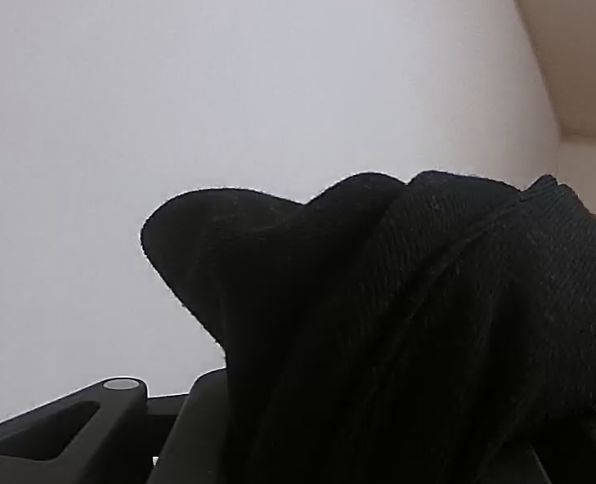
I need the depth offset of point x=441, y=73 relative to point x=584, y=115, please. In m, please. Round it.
Approx. -1.0 m.
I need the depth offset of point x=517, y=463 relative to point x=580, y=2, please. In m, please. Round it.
Approx. -1.5 m.
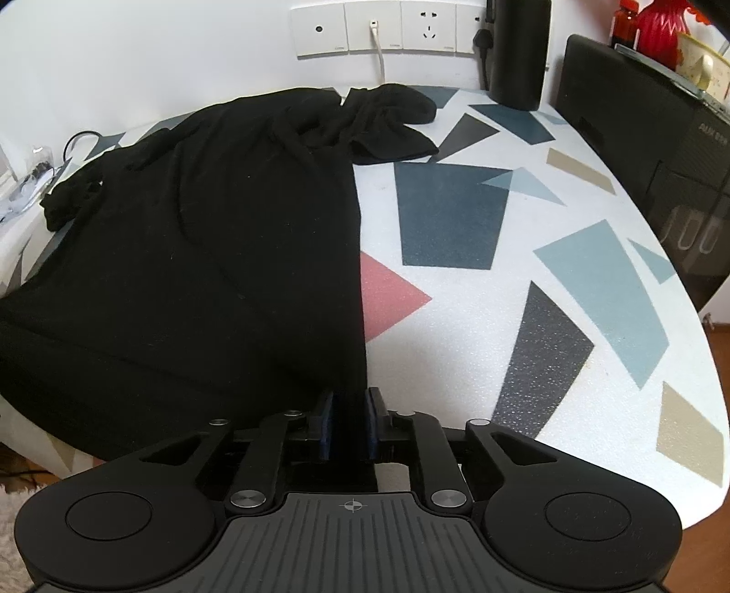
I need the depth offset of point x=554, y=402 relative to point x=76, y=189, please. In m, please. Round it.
Approx. -0.2 m.
